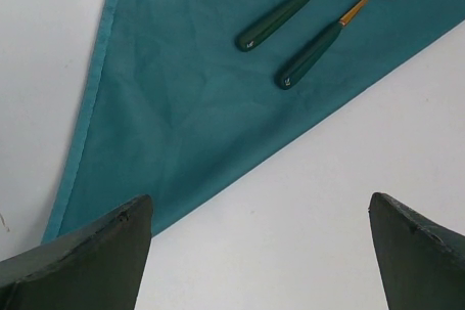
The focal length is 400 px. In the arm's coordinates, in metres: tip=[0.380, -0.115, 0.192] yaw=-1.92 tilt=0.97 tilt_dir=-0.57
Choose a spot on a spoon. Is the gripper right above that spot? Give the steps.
Spoon: pixel (343, 19)
Going straight down, the gripper lands at: (191, 191)
Error right in the picture ≈ 0.141 m
Error up in the picture ≈ 0.159 m
Picture right, in the arm's axes = (cos(yaw), sin(yaw)) = (cos(-1.92), sin(-1.92)) = (-0.342, -0.940)
Picture up, in the arm's axes = (-sin(yaw), cos(yaw)) = (0.940, -0.342)
Move = error right * picture right + error up * picture up = 0.141 * (-0.342, -0.940) + 0.159 * (0.940, -0.342) = (0.101, -0.187) m
New position = tip + move = (0.380, -0.115) + (0.101, -0.187) = (0.481, -0.302) m
Length of the move = sqrt(0.101^2 + (-0.187)^2) = 0.213 m
Lined up (within 0.02 m)? 0.213 >= 0.02, so no
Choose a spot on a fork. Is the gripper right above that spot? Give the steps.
Fork: pixel (287, 9)
Going straight down, the gripper lands at: (191, 191)
Error right in the picture ≈ 0.084 m
Error up in the picture ≈ 0.159 m
Picture right, in the arm's axes = (cos(yaw), sin(yaw)) = (cos(-1.92), sin(-1.92)) = (-0.342, -0.940)
Picture up, in the arm's axes = (-sin(yaw), cos(yaw)) = (0.940, -0.342)
Move = error right * picture right + error up * picture up = 0.084 * (-0.342, -0.940) + 0.159 * (0.940, -0.342) = (0.121, -0.133) m
New position = tip + move = (0.380, -0.115) + (0.121, -0.133) = (0.501, -0.248) m
Length of the move = sqrt(0.121^2 + (-0.133)^2) = 0.180 m
Lined up (within 0.02 m)? 0.180 >= 0.02, so no
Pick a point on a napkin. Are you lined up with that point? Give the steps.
Napkin: pixel (191, 82)
Going straight down, the gripper lands at: (191, 191)
Error right in the picture ≈ 0.000 m
Error up in the picture ≈ 0.088 m
Picture right, in the arm's axes = (cos(yaw), sin(yaw)) = (cos(-1.92), sin(-1.92)) = (-0.342, -0.940)
Picture up, in the arm's axes = (-sin(yaw), cos(yaw)) = (0.940, -0.342)
Move = error right * picture right + error up * picture up = 0.000 * (-0.342, -0.940) + 0.088 * (0.940, -0.342) = (0.083, -0.030) m
New position = tip + move = (0.380, -0.115) + (0.083, -0.030) = (0.463, -0.145) m
Length of the move = sqrt(0.083^2 + (-0.030)^2) = 0.088 m
Lined up (within 0.02 m)? 0.088 >= 0.02, so no
